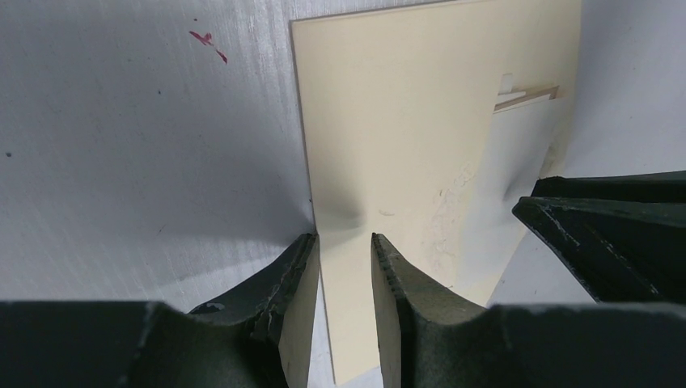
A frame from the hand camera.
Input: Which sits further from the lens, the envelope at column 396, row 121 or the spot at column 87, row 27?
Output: The envelope at column 396, row 121 is the farther one.
